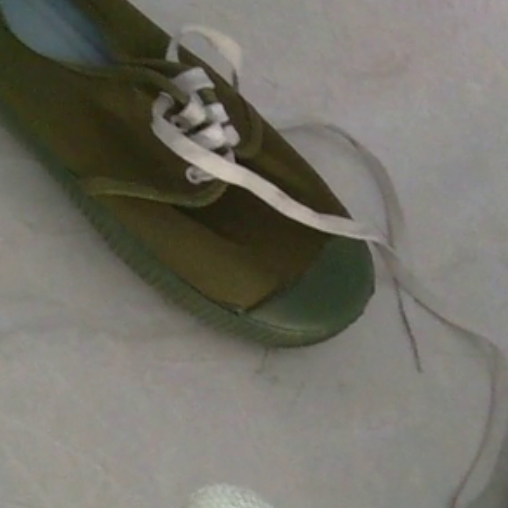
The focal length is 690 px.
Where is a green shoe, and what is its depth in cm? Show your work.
Pixel: (46, 46)
Endpoints: (69, 190), (203, 67)
Span in the image = sqrt((203 - 69)^2 + (190 - 67)^2) = 182 px
Real span: about 7.8 cm
Distance from the camera = focal length * real span / span in the image = 690 * 7.8 / 182 = 29.6 cm
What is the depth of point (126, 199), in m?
0.297
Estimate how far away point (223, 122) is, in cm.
30.0
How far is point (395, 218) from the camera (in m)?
0.403
